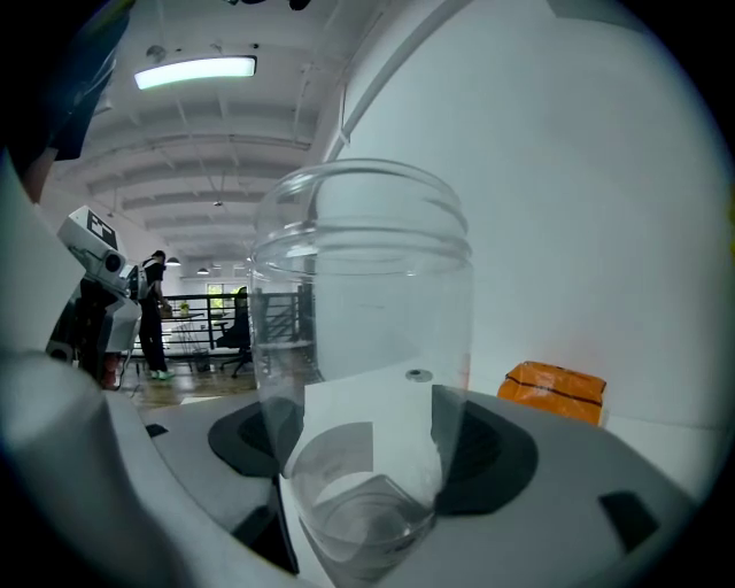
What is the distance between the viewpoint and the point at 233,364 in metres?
2.146

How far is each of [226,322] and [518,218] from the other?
3.036 m

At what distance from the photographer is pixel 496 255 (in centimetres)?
30.8

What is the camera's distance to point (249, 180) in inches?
110.68

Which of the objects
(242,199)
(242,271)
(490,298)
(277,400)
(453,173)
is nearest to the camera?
(277,400)

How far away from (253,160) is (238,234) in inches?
94.95

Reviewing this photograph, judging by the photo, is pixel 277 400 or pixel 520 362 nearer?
pixel 277 400

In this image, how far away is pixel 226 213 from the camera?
10.963ft

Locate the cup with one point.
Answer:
(361, 300)

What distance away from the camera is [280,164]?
258.5 centimetres

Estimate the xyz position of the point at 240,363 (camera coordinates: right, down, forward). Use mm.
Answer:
(-1797, 953, 2040)

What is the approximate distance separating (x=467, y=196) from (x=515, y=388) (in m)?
0.408

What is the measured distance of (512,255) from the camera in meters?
0.278

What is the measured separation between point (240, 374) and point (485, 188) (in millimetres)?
2995

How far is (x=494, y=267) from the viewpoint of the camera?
31.5 centimetres

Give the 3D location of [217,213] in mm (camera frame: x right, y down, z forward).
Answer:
(-3701, -2047, 3239)

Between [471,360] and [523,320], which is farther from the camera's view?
[471,360]

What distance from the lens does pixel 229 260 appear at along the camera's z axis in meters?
4.283
